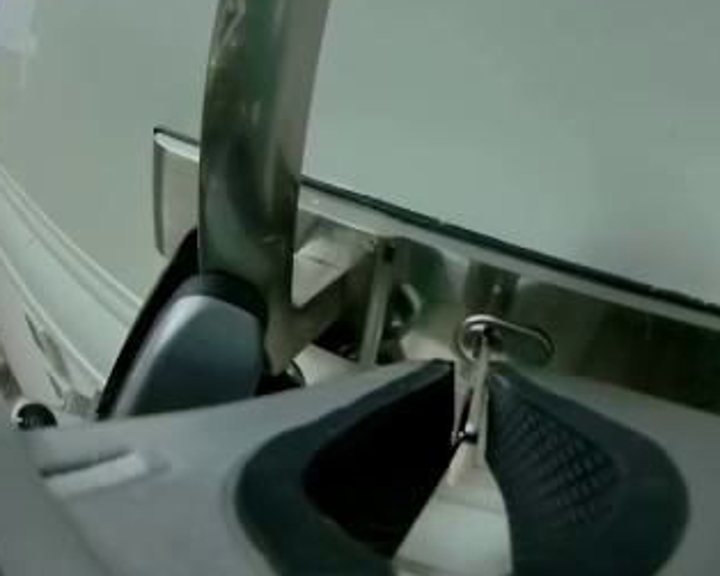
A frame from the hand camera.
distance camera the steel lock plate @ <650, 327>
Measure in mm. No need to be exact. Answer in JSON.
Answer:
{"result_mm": 110}
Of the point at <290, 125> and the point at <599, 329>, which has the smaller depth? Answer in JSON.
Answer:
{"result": "point at <290, 125>"}
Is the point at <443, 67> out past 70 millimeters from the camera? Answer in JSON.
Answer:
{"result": true}
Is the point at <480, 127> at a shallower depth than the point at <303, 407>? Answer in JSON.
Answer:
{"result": false}
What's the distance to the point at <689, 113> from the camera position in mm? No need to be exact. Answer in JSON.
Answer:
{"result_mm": 74}
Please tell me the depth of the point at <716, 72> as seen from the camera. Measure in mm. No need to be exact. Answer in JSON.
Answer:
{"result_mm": 62}
